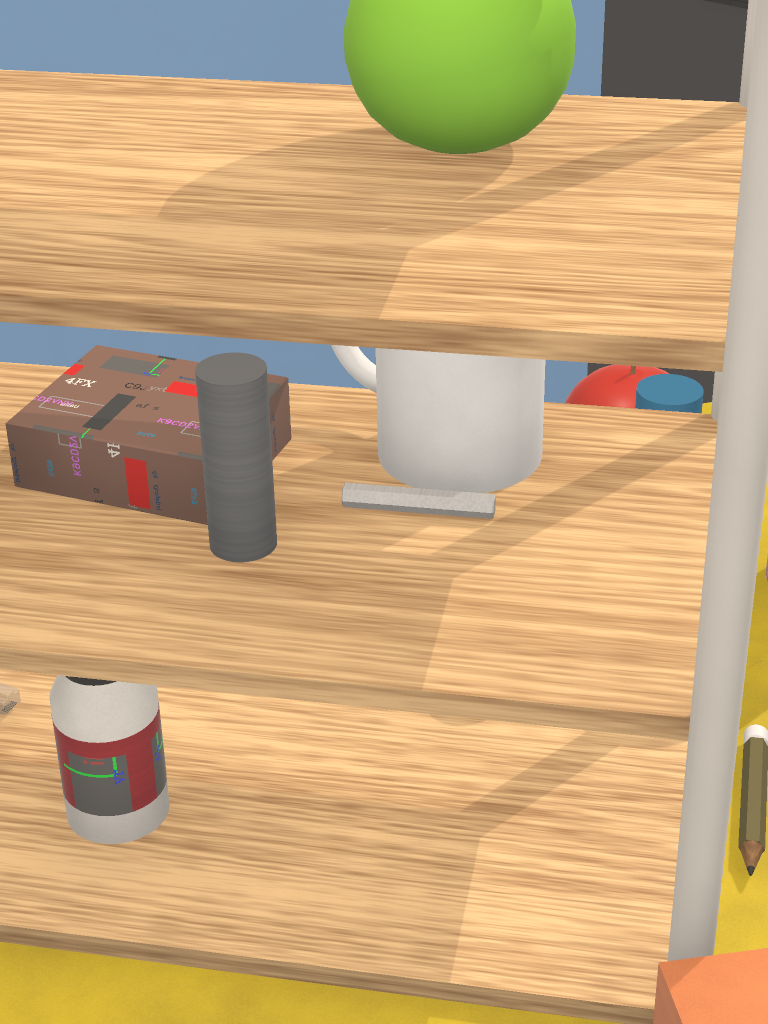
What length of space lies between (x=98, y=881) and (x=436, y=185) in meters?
0.304

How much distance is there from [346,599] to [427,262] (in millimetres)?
137

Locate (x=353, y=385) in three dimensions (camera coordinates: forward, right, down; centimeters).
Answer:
(138.5, -2.4, -9.9)

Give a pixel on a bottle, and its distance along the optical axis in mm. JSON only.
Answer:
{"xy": [110, 757], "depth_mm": 694}

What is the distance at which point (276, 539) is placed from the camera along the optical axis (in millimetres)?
658

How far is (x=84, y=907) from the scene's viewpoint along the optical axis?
688 millimetres

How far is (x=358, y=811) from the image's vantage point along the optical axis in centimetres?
73.2

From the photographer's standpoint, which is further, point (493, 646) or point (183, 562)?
point (183, 562)

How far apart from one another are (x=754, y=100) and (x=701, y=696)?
0.629 ft

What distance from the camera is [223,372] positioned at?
2.031ft

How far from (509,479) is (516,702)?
0.135 meters

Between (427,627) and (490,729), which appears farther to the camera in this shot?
(490,729)

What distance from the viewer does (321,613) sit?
0.621m

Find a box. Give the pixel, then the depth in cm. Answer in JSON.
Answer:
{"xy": [124, 434], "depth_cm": 67.2}

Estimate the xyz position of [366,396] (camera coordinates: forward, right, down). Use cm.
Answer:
(75.7, -0.7, -4.9)

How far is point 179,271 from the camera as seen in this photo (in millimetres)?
545

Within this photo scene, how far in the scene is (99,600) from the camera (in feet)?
2.067

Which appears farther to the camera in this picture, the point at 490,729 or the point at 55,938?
the point at 490,729

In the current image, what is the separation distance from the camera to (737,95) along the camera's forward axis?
352.3cm
